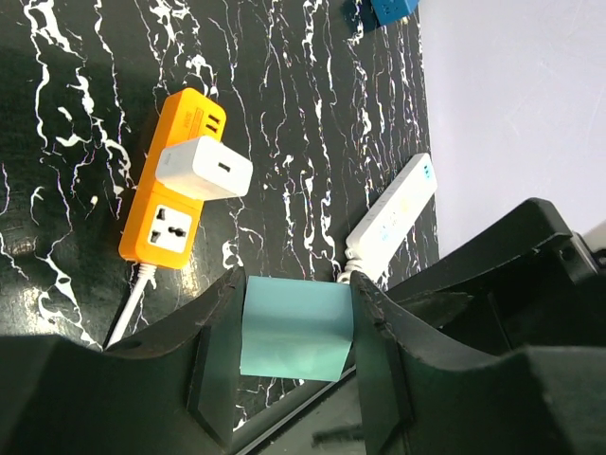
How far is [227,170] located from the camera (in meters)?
0.29

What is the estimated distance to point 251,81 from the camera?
42.2cm

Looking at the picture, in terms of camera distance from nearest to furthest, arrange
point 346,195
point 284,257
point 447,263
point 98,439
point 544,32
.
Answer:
point 98,439, point 447,263, point 284,257, point 346,195, point 544,32

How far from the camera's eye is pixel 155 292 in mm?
332

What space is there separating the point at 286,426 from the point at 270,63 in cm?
44.5

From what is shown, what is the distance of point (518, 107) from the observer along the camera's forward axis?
0.73 m

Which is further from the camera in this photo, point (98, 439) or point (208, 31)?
point (208, 31)

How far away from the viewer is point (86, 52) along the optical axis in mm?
292

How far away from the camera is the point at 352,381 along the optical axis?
22.10 inches

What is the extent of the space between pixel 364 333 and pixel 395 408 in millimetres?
38

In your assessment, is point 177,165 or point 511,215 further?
point 177,165

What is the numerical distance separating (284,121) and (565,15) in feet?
1.93

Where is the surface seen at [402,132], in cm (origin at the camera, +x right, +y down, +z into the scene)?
(18.9, -18.9, 70.7)

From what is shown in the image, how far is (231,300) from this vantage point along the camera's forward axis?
4.27 inches

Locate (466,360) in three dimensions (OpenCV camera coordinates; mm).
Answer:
(28, 23, 64)

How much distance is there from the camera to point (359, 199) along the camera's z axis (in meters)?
0.59

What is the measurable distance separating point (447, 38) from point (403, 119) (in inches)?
9.71

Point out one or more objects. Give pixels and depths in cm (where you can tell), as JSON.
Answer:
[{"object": "white power strip", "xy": [392, 216], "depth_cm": 60.5}, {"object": "plug", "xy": [394, 9]}, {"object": "teal cube adapter", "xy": [294, 334], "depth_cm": 13.7}]
